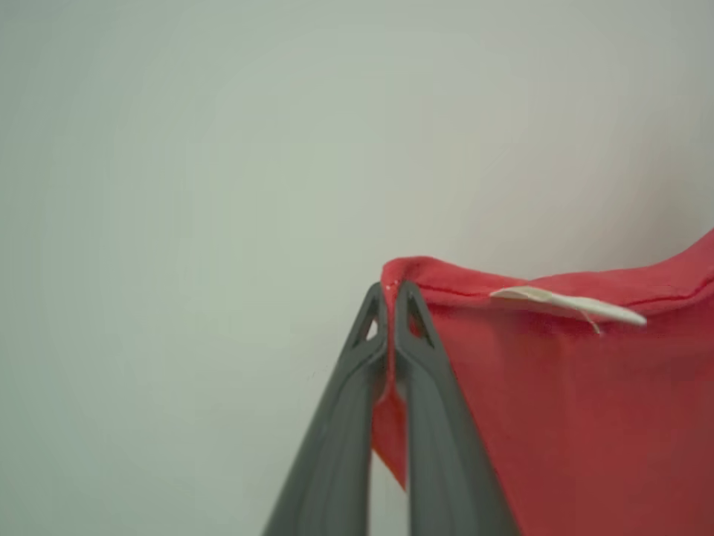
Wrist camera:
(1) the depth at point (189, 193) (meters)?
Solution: Looks like 0.322 m.
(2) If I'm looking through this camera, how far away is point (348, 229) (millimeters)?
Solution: Looks like 362 mm.
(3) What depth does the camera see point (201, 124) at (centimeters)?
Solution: I'd estimate 32.8 cm.
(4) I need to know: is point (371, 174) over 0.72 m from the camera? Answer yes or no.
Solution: no
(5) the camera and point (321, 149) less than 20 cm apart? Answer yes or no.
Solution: no
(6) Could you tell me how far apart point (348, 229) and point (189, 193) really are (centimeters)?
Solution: About 14.5 cm, straight-line.
